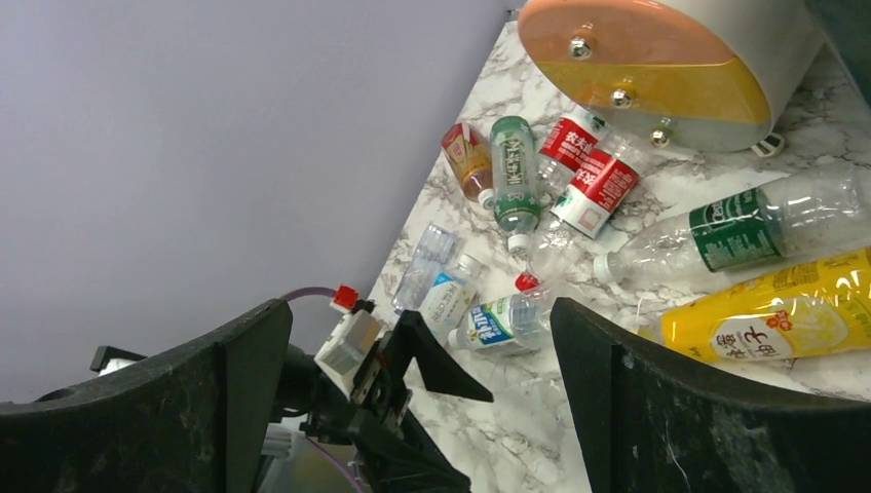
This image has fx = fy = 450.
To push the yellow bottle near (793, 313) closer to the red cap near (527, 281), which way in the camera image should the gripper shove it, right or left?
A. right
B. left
B
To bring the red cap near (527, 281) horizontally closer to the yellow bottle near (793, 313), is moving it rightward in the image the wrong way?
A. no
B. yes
A
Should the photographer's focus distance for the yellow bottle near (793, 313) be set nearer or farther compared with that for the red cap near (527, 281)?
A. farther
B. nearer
B
